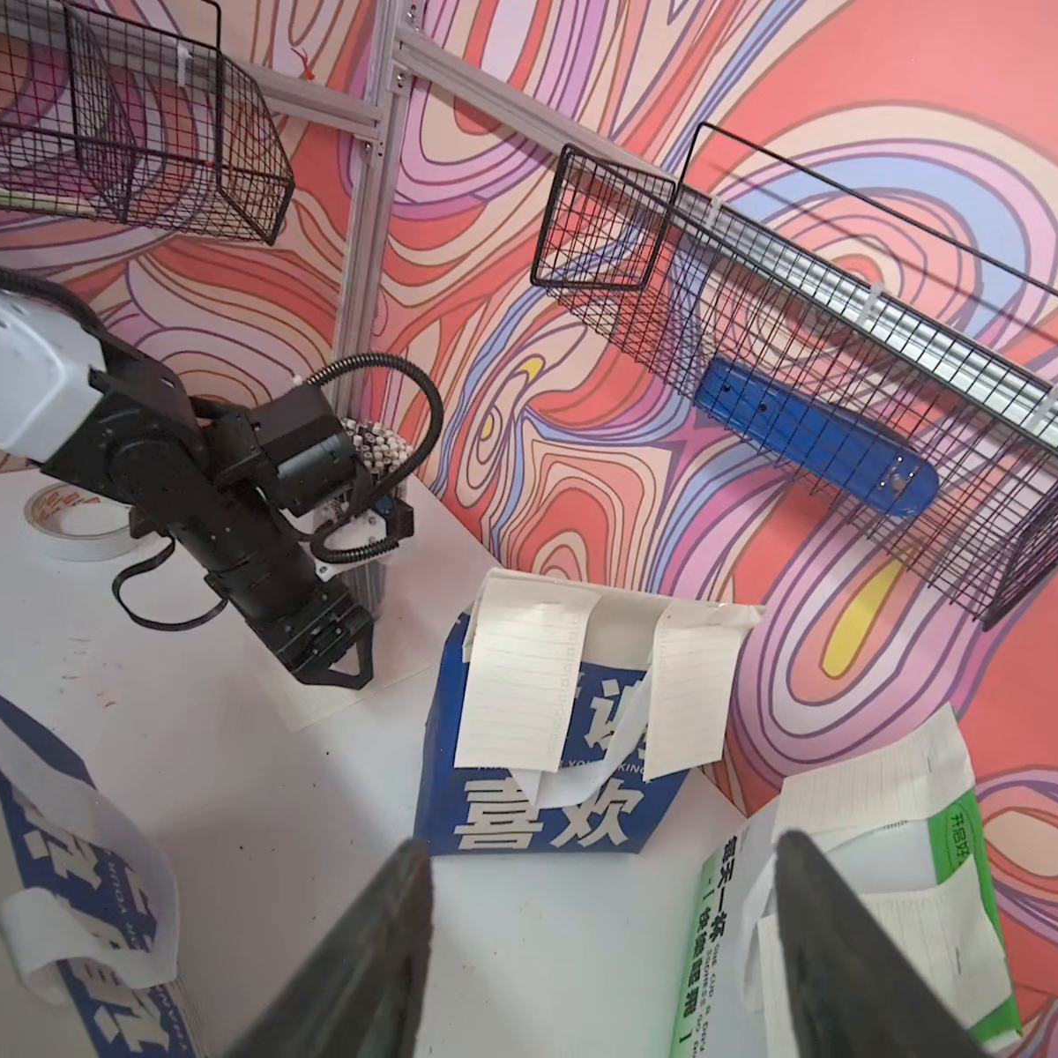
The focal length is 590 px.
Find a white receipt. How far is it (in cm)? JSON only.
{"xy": [529, 622], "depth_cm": 37.3}
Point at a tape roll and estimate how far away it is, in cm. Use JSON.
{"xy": [100, 545], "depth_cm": 55.8}
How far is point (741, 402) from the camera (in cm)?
36.5
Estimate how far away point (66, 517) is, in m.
0.575
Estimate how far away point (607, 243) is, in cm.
60.1
